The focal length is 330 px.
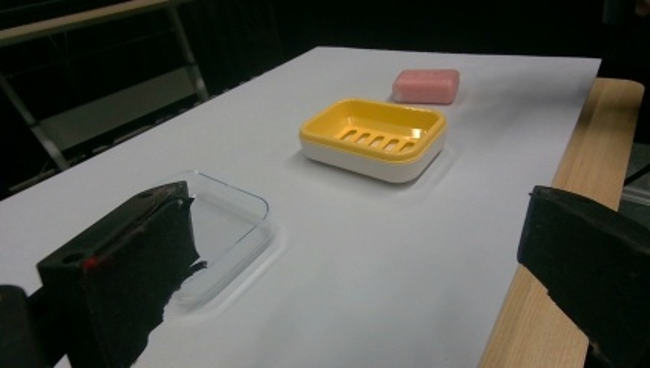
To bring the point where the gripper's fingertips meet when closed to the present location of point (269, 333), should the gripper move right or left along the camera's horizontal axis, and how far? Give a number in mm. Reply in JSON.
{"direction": "left", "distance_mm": 44}

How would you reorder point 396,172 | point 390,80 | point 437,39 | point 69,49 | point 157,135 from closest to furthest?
point 396,172
point 157,135
point 390,80
point 437,39
point 69,49

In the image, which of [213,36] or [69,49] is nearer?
[69,49]

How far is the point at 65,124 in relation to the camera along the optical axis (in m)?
1.595

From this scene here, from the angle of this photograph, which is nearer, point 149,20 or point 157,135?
point 157,135

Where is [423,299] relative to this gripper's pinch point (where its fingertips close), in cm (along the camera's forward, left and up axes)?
(9.2, -5.2, -6.4)

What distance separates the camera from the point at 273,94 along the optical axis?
540mm

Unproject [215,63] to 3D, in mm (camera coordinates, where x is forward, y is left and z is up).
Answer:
(1988, 658, 724)

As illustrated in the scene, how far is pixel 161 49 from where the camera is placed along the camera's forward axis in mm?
1809

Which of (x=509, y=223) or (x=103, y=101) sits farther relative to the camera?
(x=103, y=101)

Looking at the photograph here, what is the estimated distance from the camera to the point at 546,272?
0.081 m

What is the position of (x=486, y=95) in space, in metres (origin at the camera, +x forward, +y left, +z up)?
(0.417, -0.203, 0.111)

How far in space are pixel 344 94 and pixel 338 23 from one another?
0.848 meters

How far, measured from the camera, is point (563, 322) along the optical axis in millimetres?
182

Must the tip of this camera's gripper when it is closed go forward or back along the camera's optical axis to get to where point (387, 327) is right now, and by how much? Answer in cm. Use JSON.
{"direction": "forward", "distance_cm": 8.1}

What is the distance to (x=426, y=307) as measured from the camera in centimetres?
20.2

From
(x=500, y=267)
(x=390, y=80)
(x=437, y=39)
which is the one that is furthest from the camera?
(x=437, y=39)

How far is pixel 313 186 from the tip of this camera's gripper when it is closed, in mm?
207

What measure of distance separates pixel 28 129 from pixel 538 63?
1.919m

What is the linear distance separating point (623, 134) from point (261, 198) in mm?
345

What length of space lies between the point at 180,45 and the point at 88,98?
0.543 m

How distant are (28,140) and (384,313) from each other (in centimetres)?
190.6

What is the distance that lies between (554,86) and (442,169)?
230 millimetres

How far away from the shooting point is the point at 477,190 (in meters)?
0.278

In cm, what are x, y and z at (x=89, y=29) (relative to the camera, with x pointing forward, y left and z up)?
(159.3, 113.8, 74.6)

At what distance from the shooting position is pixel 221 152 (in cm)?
40.4

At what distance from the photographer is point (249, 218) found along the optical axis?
295mm
